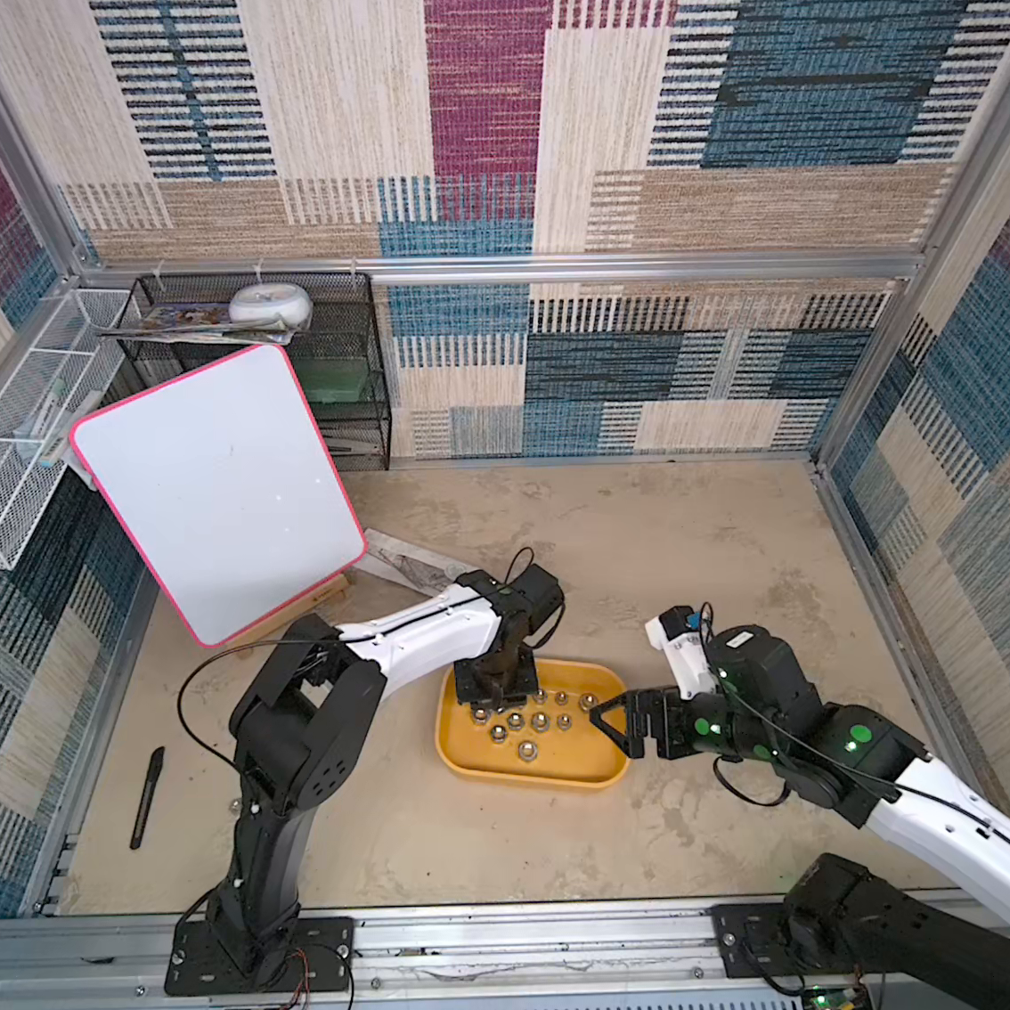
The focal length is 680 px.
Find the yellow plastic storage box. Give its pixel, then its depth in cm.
(549, 738), 90.5 cm
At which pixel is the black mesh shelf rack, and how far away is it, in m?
(175, 333), 0.807 m
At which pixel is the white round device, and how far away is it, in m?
(288, 307), 0.895 m
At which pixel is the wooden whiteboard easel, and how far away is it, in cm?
(340, 585), 100.7 cm
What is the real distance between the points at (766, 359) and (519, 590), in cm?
64.9
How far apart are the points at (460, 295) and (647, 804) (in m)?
0.76
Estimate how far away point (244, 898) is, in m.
0.61
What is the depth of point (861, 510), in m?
1.17
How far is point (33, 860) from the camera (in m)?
0.85
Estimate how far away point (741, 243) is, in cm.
95.7
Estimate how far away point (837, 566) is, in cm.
108.5
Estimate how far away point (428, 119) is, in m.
0.82
